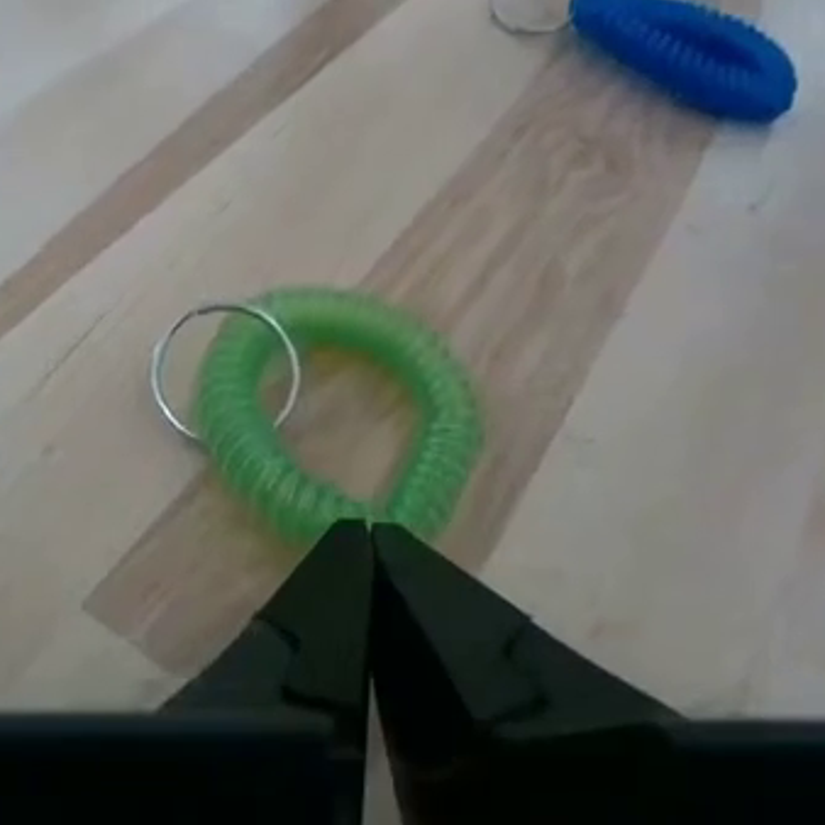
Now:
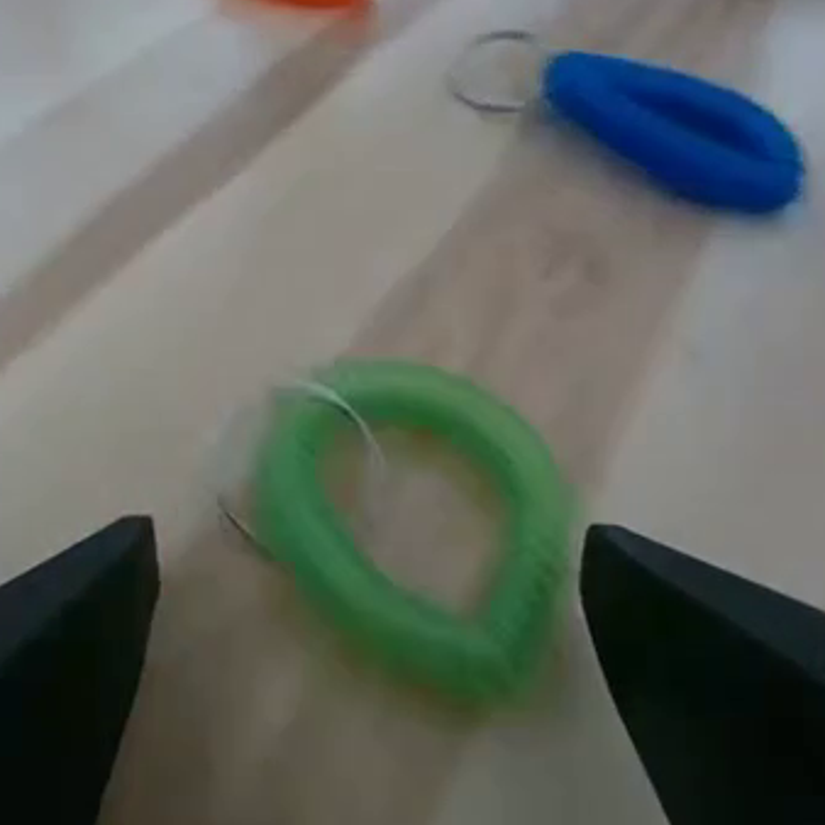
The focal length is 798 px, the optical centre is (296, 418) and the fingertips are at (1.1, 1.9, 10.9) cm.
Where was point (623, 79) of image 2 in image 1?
[641, 8]
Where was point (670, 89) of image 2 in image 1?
[681, 17]
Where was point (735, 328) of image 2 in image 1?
[731, 212]
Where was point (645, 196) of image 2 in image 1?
[660, 107]
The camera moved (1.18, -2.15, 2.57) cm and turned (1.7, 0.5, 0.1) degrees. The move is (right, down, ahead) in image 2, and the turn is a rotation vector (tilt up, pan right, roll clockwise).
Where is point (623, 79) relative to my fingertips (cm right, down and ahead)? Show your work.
In image 1: (641, 8)
Lens distortion: small
Corrected for the turn = (641, 8) rotated by (-1.7, -0.5, -0.1) degrees = (627, 38)
Parallax in y = 38 − 79 = -41 px
Pixels from centre = 38 − 418 = -380 px
Depth = (focal length × move down − pixels from centre × move ahead) / parallax = (798 × (-2.15) − (-380) × 2.57) / (-41) = (-1715.7 − (-976.6)) / (-41) = -739.1 / (-41) = 18.0 cm
Right of the camera = (x − centre x) × depth / focal length = (623 − 296) × 18.0 / 798 = 7.4 cm
Down from the camera = (y − centre y) × depth / focal length = (79 − 418) × 18.0 / 798 = -7.6 cm
From the fingertips = (right, down, depth) − fingertips = (7.4, -7.6, 18.0) − (1.1, 1.9, 10.9) = (6.3, -9.5, 7.1) cm
Between the fingers? no
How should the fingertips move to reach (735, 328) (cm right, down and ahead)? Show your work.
In image 1: (731, 212)
Lens distortion: small
Corrected for the turn = (731, 212) rotated by (-1.7, -0.5, -0.1) degrees = (719, 237)
Parallax in y = 237 − 328 = -91 px
Pixels from centre = 237 − 418 = -181 px
Depth = (focal length × move down − pixels from centre × move ahead) / parallax = (798 × (-2.15) − (-181) × 2.57) / (-91) = (-1715.7 − (-465.17)) / (-91) = -1250.53 / (-91) = 13.7 cm
Right of the camera = (x − centre x) × depth / focal length = (735 − 296) × 13.7 / 798 = 7.5 cm
Down from the camera = (y − centre y) × depth / focal length = (328 − 418) × 13.7 / 798 = -1.5 cm
From the fingertips = (right, down, depth) − fingertips = (7.5, -1.5, 13.7) − (1.1, 1.9, 10.9) = (6.4, -3.4, 2.8) cm
Between the fingers? no
